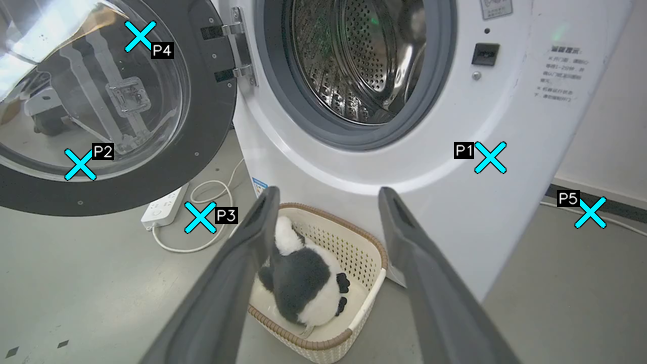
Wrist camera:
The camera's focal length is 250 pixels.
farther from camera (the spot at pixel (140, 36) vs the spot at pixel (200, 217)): spot at pixel (200, 217)
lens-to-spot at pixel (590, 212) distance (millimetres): 652
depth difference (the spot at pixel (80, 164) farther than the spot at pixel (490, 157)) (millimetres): 117
